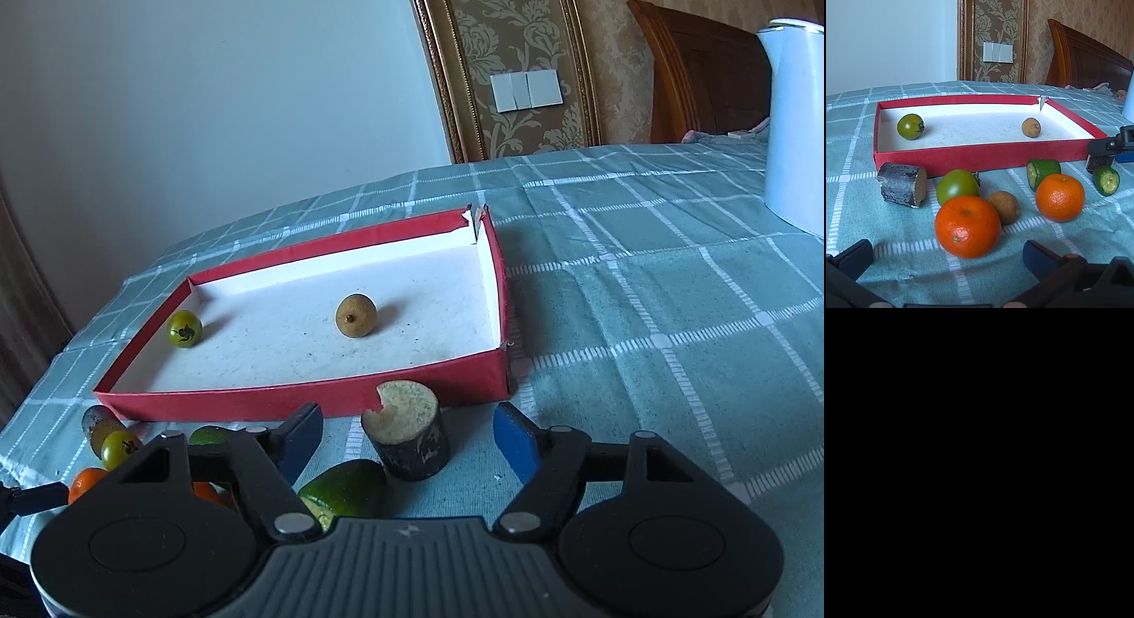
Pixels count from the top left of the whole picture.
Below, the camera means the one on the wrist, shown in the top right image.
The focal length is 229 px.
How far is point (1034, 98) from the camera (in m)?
0.41
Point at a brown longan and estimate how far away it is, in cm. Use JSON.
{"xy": [1031, 126], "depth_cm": 30.6}
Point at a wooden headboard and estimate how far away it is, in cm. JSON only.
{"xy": [1086, 60], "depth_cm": 114.3}
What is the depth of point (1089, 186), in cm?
22.5
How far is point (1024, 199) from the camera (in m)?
0.20
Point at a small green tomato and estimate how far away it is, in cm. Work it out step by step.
Location: (910, 126)
Endpoints: (901, 117), (920, 136)
Size in pixels = √((920 - 901)² + (136 - 117)²) = 27 px
True size ≈ 3.4 cm
Depth = focal length × true size / size in pixels = 229 × 3.4 / 27 = 28.8 cm
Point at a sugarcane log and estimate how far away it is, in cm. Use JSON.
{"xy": [902, 184], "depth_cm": 17.6}
